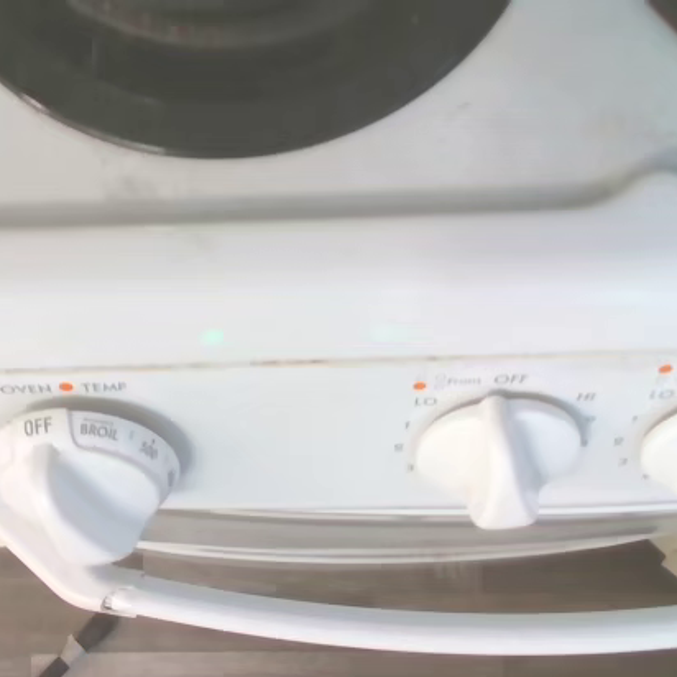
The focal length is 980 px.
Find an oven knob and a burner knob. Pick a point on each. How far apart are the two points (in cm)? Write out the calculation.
Oven knob: pixel (78, 477), depth ~ 29.5 cm
Burner knob: pixel (500, 462), depth ~ 28.7 cm
Gap in the image plane ~ 12.4 cm
Depth gap = 29.5 - 28.7 = 0.8 cm
Straight-line distance = sqrt(gap in the image plane**2 + depth gap**2) = sqrt(12.4**2 + 0.8**2) = 12.4 cm
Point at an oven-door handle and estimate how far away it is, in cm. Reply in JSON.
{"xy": [386, 621], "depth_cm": 38.9}
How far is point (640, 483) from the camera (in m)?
0.337
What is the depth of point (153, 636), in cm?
115.4
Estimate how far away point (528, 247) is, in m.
0.259
